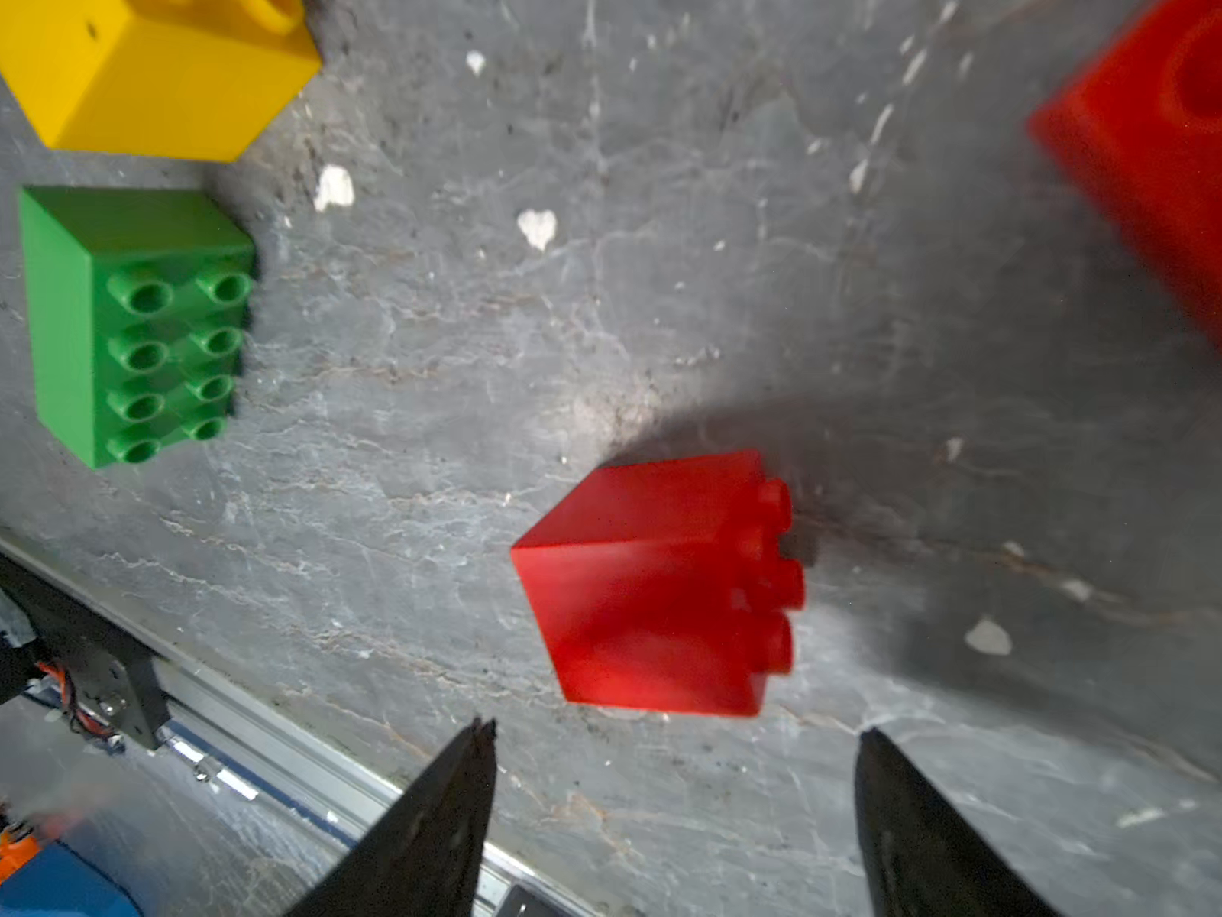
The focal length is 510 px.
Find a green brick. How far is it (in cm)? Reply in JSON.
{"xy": [138, 265], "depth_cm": 10.7}
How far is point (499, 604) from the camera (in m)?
0.143
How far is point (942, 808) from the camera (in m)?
0.072
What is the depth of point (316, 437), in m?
0.144
